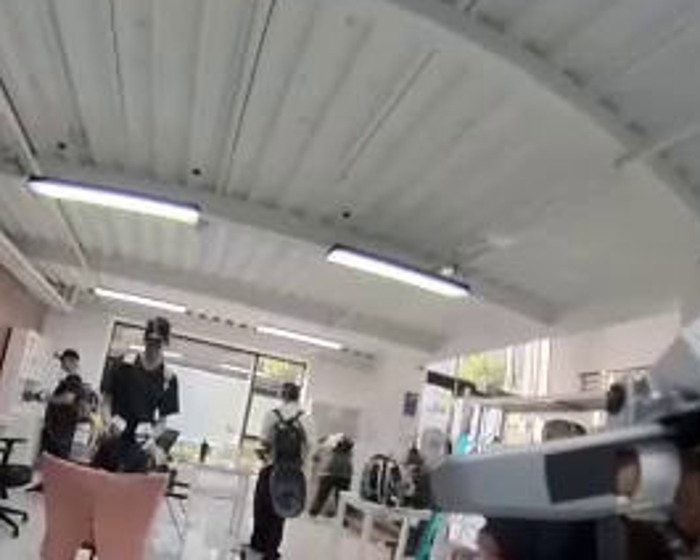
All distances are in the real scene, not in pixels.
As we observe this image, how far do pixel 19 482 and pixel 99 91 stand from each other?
2.695 meters

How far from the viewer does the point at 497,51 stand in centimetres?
160.8

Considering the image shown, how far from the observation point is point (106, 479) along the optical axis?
136.7 cm

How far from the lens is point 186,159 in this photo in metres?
2.643

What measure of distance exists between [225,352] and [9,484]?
111.69 inches

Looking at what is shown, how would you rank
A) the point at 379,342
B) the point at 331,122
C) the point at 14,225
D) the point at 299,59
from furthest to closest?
the point at 379,342
the point at 14,225
the point at 331,122
the point at 299,59

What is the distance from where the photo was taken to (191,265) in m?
4.281

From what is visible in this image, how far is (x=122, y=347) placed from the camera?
421.6 cm

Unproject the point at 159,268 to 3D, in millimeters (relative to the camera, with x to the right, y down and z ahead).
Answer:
(-2133, -211, 4267)

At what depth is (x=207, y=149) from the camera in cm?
254.2

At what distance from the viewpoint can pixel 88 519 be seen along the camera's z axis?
51.21 inches

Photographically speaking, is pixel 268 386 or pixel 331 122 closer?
pixel 331 122

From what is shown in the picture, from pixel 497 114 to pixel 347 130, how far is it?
31.85 inches

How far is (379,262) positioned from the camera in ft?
9.922

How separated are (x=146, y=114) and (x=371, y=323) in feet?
11.518

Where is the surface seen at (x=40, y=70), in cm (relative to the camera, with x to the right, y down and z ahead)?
(-161.4, -132.1, 180.4)

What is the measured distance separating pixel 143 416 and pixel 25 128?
219.6 cm

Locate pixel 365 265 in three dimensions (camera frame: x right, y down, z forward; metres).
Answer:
(0.118, -0.108, 3.061)

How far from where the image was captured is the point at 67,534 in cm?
126.4

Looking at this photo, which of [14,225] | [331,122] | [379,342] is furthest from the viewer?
[379,342]

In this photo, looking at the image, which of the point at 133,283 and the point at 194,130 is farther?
the point at 133,283

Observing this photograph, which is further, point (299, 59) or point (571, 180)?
point (571, 180)

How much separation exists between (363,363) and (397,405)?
74.2 centimetres
